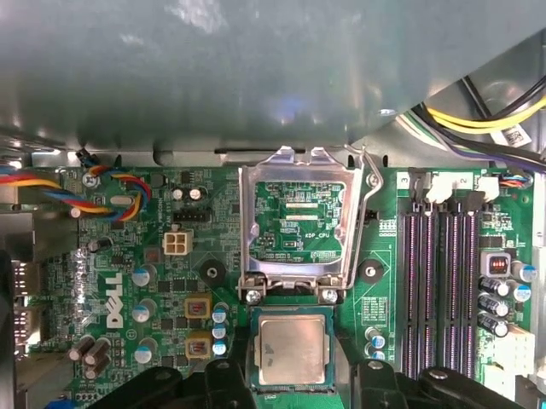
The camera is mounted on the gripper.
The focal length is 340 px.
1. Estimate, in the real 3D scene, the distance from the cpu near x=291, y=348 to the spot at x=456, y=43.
136 mm.
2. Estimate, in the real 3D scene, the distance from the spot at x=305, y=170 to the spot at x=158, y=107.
62 mm.
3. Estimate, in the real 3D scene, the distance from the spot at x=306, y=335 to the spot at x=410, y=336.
50 mm.
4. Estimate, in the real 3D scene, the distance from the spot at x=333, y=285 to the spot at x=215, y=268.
56 mm.
